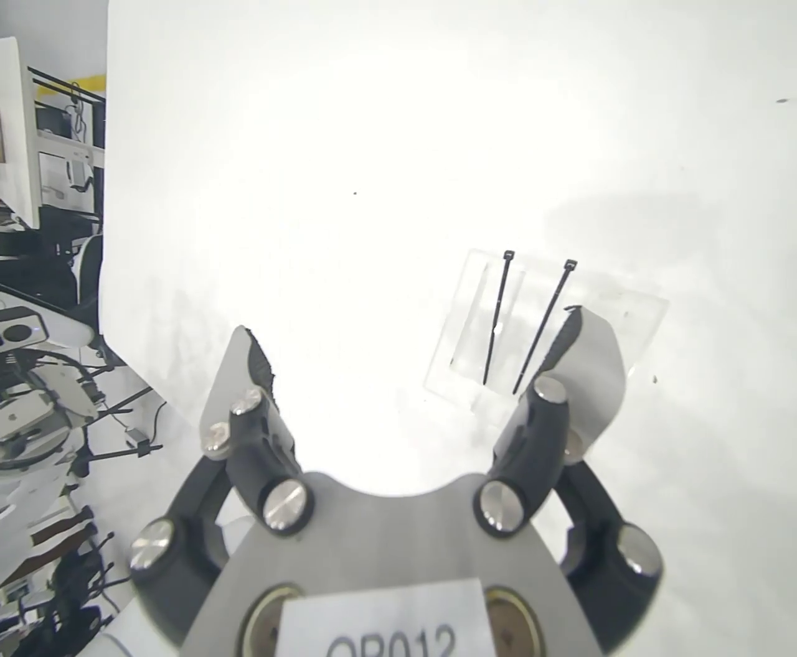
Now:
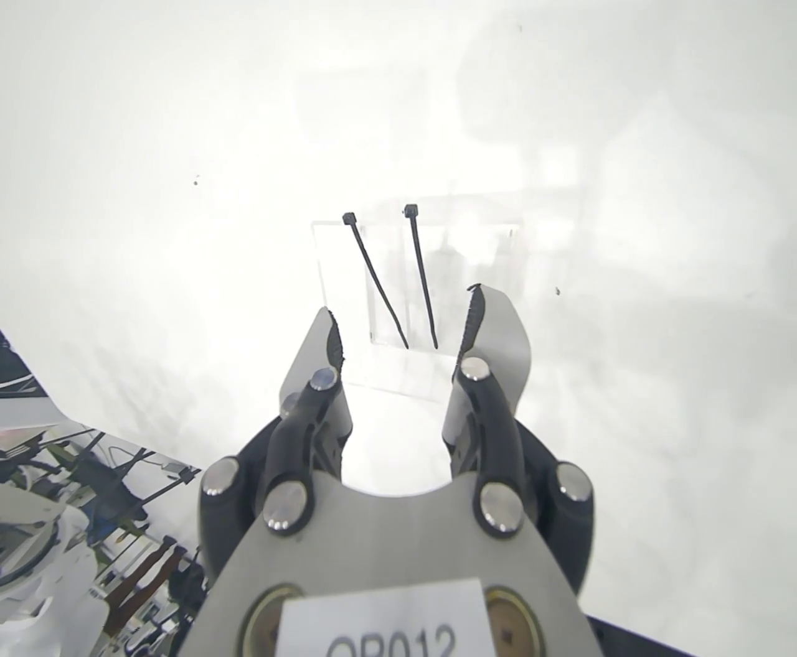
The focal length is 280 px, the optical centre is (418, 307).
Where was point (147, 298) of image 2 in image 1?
[258, 264]
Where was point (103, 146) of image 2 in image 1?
[300, 146]
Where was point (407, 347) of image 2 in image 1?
[484, 383]
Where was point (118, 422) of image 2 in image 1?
[152, 362]
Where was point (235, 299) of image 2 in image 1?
[337, 289]
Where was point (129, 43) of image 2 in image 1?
[365, 90]
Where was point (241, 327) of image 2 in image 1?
[328, 315]
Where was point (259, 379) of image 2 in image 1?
[317, 366]
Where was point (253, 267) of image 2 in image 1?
[370, 268]
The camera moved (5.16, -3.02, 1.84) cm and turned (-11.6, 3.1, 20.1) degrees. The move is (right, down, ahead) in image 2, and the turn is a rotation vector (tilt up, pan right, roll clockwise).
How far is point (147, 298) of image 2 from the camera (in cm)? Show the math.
Match in image 1: (258, 264)
Lens distortion: small
With the camera's turn undone = (258, 264) rotated by (11.6, -3.1, -20.1) degrees = (216, 268)
Disparity in x = 216 - 147 = 69 px
Pixels from centre = 216 - 418 = -202 px
Depth = (focal length * move right - pixels from centre * move ahead) / disparity = (280 * 5.16 - (-202) * 1.84) / 69 = (1444.8 - (-371.68)) / 69 = 1816.48 / 69 = 26.3 cm
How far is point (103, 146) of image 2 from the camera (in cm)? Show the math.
Match in image 1: (300, 146)
Lens distortion: small
With the camera's turn undone = (300, 146) rotated by (11.6, -3.1, -20.1) degrees = (196, 120)
Disparity in x = 196 - 103 = 93 px
Pixels from centre = 196 - 418 = -222 px
Depth = (focal length * move right - pixels from centre * move ahead) / disparity = (280 * 5.16 - (-222) * 1.84) / 93 = (1444.8 - (-408.48)) / 93 = 1853.28 / 93 = 19.9 cm
